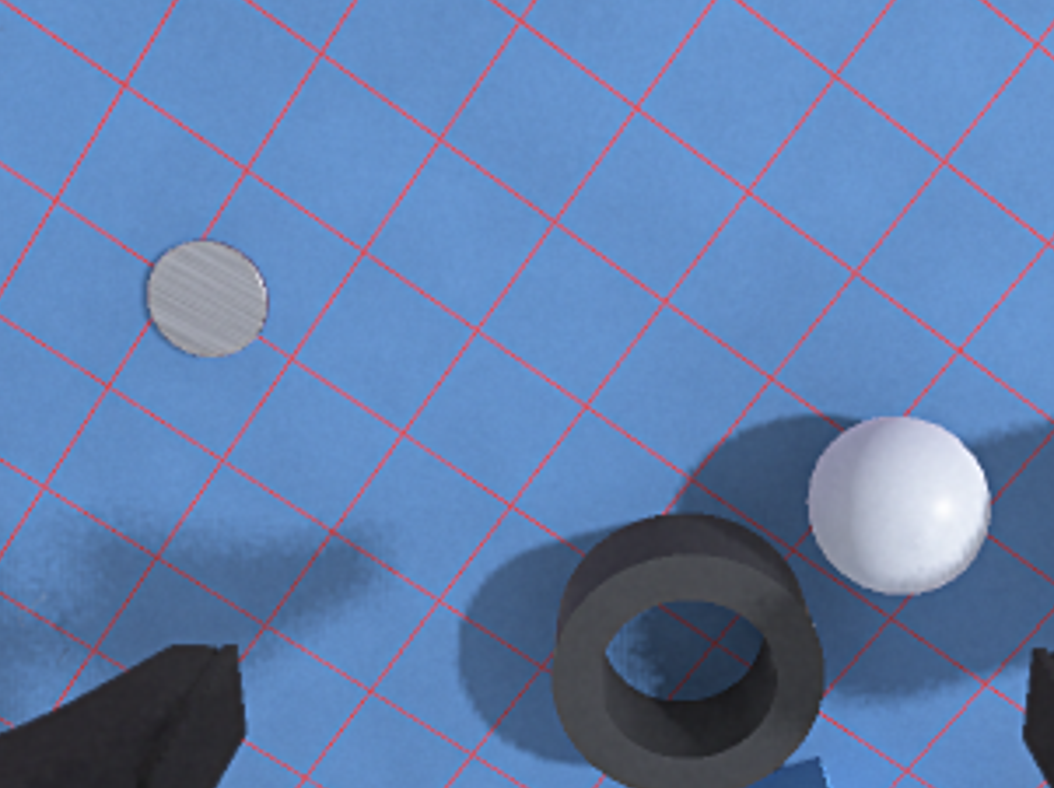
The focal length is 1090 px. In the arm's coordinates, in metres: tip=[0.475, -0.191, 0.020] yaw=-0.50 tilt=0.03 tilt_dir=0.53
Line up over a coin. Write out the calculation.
Coin: pixel (208, 299)
Where the gripper would land: (626, 427)
Error right in the image: about -0.075 m
Error up in the image: about 0.025 m
Image right, in the arm's axes = (cos(yaw), sin(yaw)) = (cos(-0.50), sin(-0.50)) = (0.878, -0.479)
Image up, in the arm's axes = (-sin(yaw), cos(yaw)) = (0.479, 0.878)
Move = error right * image right + error up * image up = -0.075 * (0.878, -0.479) + 0.025 * (0.479, 0.878) = (-0.054, 0.058) m
New position = tip + move = (0.475, -0.191) + (-0.054, 0.058) = (0.421, -0.133) m
Length of the move = sqrt((-0.054)^2 + 0.058^2) = 0.079 m
Already lined up (within 0.02 m)? 0.079 >= 0.02, so no
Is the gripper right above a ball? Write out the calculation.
Ball: pixel (898, 506)
Where the gripper would land: (626, 427)
Error right in the image: about 0.044 m
Error up in the image: about -0.003 m
Image right, in the arm's axes = (cos(yaw), sin(yaw)) = (cos(-0.50), sin(-0.50)) = (0.878, -0.479)
Image up, in the arm's axes = (-sin(yaw), cos(yaw)) = (0.479, 0.878)
Move = error right * image right + error up * image up = 0.044 * (0.878, -0.479) + (-0.003) * (0.479, 0.878) = (0.037, -0.024) m
New position = tip + move = (0.475, -0.191) + (0.037, -0.024) = (0.512, -0.215) m
Length of the move = sqrt(0.037^2 + (-0.024)^2) = 0.044 m
Lined up (within 0.02 m)? 0.044 >= 0.02, so no
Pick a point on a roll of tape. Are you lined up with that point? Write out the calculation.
Roll of tape: pixel (688, 730)
Where the gripper would land: (626, 427)
Error right in the image: about 0.012 m
Error up in the image: about -0.057 m
Image right, in the arm's axes = (cos(yaw), sin(yaw)) = (cos(-0.50), sin(-0.50)) = (0.878, -0.479)
Image up, in the arm's axes = (-sin(yaw), cos(yaw)) = (0.479, 0.878)
Move = error right * image right + error up * image up = 0.012 * (0.878, -0.479) + (-0.057) * (0.479, 0.878) = (-0.017, -0.056) m
New position = tip + move = (0.475, -0.191) + (-0.017, -0.056) = (0.458, -0.247) m
Length of the move = sqrt((-0.017)^2 + (-0.056)^2) = 0.059 m
Lined up (within 0.02 m)? 0.059 >= 0.02, so no
